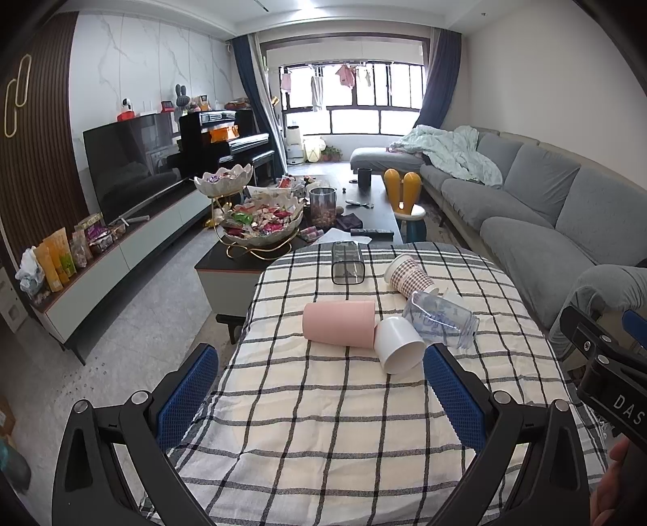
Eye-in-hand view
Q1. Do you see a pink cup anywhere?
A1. yes

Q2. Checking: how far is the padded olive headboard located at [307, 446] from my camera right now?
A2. padded olive headboard not found

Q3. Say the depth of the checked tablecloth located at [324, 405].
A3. around 29.8 centimeters

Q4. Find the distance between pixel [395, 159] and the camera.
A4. around 228.6 centimeters

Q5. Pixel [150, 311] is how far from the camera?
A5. around 118.2 centimeters

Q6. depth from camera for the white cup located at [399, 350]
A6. around 30.0 centimeters

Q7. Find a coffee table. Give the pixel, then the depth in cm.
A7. [364, 219], 100.0 centimeters

